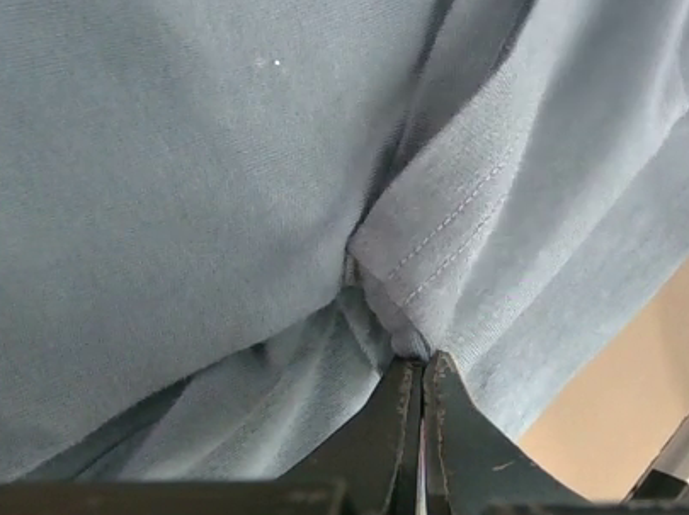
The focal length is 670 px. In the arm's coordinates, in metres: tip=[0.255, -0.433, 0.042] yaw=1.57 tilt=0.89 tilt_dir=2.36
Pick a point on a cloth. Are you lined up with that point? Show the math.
Cloth: at (444, 240)
Going straight down, the gripper lands at: (383, 350)
Gap right in the image ≈ 0.009 m
Gap up in the image ≈ 0.028 m
Image right, in the arm's axes = (cos(yaw), sin(yaw)) = (cos(1.57), sin(1.57)) = (0.001, 1.000)
Image up, in the arm's axes = (-sin(yaw), cos(yaw)) = (-1.000, 0.001)
Move = gap right * image right + gap up * image up = 0.009 * (0.001, 1.000) + 0.028 * (-1.000, 0.001) = (-0.028, 0.009) m
Target = tip + move = (0.255, -0.433) + (-0.028, 0.009) = (0.227, -0.424) m
Distance to move = sqrt((-0.028)^2 + 0.009^2) = 0.029 m
Lined up (within 0.02 m)? 0.029 >= 0.02, so no
